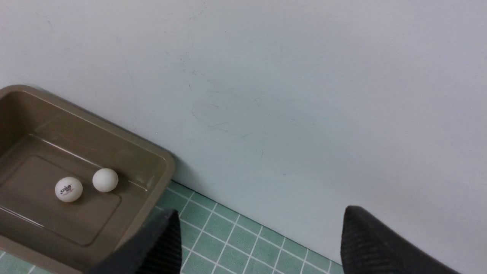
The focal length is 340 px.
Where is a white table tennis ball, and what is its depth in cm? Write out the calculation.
Position in the image: (68, 188)
Opposite edges: (68, 177), (68, 202)
Apparent span = 202 - 177 = 25 px
Actual span ≈ 4.0 cm
Distance = focal length × actual span / apparent span = 340 × 4.0 / 25 = 54.4 cm
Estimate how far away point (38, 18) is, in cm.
46.2
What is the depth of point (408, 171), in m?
0.427
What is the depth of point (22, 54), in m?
0.537
